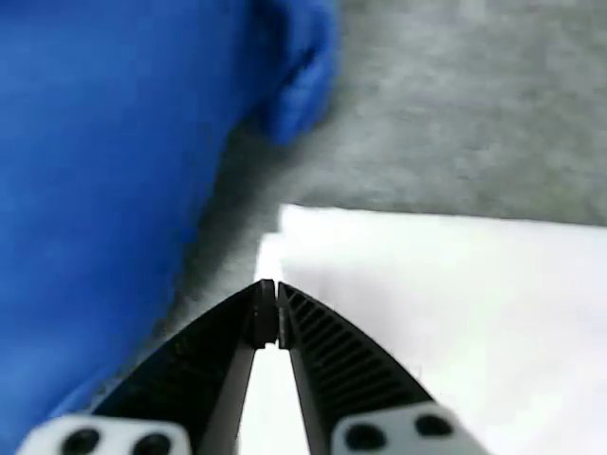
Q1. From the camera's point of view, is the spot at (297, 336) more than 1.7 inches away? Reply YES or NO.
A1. YES

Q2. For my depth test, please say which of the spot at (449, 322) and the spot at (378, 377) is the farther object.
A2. The spot at (449, 322)

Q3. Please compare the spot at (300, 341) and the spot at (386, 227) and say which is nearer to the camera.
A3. The spot at (300, 341)

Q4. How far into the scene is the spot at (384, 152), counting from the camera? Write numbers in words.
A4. Five inches

